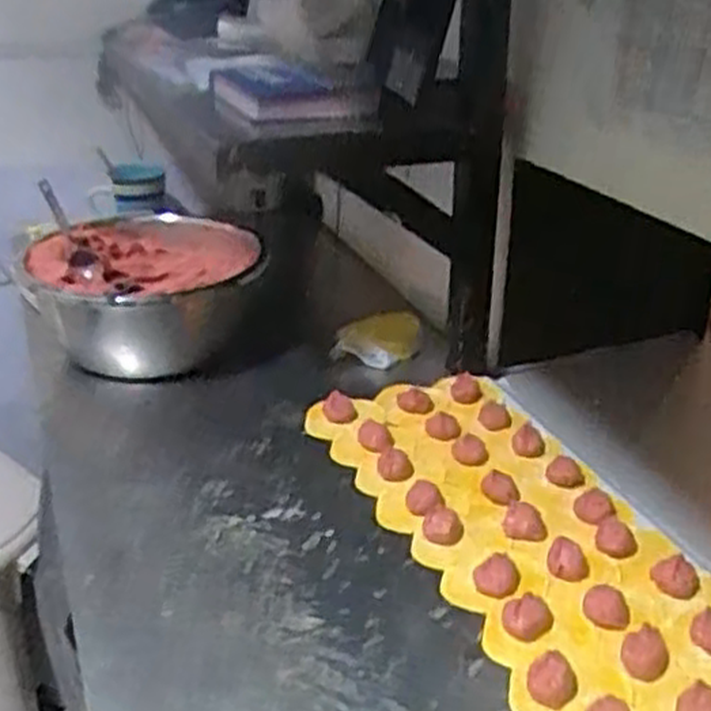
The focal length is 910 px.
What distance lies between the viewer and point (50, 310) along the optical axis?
1048 mm

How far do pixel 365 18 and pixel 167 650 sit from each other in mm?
841

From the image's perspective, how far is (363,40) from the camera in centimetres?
118.4

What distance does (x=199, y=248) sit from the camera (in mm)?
1140

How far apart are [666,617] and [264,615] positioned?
0.313m

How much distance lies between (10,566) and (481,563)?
3.060 feet

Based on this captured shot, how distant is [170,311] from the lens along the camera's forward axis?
3.520 ft

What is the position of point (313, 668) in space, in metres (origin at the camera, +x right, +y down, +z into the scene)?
(-0.030, 0.226, 0.652)

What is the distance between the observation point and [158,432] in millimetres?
1042

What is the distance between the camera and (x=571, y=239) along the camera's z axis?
3.219ft

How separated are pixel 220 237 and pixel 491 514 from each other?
0.513 metres

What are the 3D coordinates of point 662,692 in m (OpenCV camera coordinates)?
(0.215, 0.236, 0.626)

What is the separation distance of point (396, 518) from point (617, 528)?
7.67 inches

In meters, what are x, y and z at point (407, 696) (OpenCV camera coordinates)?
(0.036, 0.237, 0.626)

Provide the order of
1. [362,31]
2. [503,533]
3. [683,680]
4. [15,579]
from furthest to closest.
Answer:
[15,579]
[362,31]
[503,533]
[683,680]

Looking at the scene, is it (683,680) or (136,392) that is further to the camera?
(136,392)

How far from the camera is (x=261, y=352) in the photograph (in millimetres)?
1062

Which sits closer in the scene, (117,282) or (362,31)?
(117,282)

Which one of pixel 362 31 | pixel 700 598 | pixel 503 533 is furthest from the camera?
pixel 362 31

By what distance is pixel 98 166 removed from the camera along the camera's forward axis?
1414 millimetres

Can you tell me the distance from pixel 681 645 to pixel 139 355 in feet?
2.152

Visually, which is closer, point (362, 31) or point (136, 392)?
point (136, 392)

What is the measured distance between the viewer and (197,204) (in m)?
1.421
